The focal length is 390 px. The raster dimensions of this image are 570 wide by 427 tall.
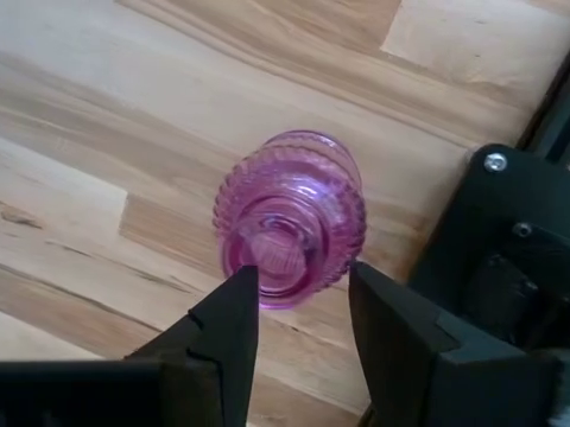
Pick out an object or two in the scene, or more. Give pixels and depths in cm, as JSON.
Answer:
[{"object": "ribbed pink vase", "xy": [290, 220], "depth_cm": 12.3}]

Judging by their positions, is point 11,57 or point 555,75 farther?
point 11,57

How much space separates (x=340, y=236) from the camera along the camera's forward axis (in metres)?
0.131

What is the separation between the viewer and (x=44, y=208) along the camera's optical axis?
256 millimetres

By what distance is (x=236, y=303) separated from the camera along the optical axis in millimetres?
78

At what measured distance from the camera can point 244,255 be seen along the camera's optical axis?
12.4 cm

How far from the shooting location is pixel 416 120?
21.5cm

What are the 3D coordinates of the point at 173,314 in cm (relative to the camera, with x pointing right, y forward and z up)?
(-7.8, 26.5, -7.1)

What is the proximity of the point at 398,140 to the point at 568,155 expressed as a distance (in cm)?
8.1

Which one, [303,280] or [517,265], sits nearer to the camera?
[303,280]

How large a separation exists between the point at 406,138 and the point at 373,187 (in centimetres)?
3.3

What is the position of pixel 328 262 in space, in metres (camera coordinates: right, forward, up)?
(0.014, 0.128, -0.016)

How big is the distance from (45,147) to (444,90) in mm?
246

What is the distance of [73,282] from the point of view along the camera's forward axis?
0.268m

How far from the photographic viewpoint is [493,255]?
0.627 ft

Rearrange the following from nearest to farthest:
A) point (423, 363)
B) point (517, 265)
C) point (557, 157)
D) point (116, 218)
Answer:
point (423, 363), point (517, 265), point (557, 157), point (116, 218)

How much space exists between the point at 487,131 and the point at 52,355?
0.336m

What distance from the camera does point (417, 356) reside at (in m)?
0.067
